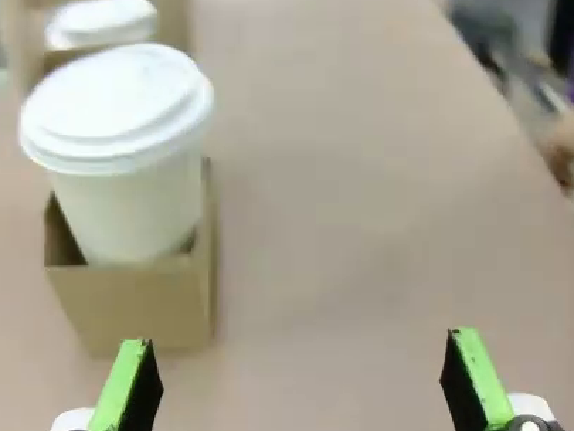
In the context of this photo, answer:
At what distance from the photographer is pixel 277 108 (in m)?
0.518

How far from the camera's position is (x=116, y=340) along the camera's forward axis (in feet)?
0.999

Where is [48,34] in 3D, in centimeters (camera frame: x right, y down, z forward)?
(-14.0, -10.7, 27.0)

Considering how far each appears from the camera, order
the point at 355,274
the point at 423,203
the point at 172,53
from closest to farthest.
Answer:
the point at 172,53 → the point at 355,274 → the point at 423,203

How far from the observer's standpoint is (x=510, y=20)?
6.694ft

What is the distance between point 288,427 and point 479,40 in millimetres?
2145

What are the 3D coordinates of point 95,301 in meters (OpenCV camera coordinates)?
(-0.108, 0.049, 0.276)

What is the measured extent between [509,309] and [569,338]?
5.1 centimetres

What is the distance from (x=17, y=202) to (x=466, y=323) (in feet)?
1.240

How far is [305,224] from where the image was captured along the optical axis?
0.404m

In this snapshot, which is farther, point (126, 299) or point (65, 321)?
point (65, 321)

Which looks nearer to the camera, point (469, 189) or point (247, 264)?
point (247, 264)

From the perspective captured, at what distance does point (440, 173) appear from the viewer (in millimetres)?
452

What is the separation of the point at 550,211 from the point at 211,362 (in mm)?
317

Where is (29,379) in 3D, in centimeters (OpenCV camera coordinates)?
(-16.8, 10.7, 29.6)

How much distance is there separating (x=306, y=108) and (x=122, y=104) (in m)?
0.325

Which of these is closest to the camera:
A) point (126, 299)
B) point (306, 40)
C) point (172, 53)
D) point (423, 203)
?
point (172, 53)

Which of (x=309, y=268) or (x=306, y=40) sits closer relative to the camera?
(x=309, y=268)

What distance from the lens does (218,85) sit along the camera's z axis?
547 millimetres

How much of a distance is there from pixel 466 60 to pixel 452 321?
403mm

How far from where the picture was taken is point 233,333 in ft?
1.088

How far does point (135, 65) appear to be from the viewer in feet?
0.763

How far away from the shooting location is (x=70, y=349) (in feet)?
1.034
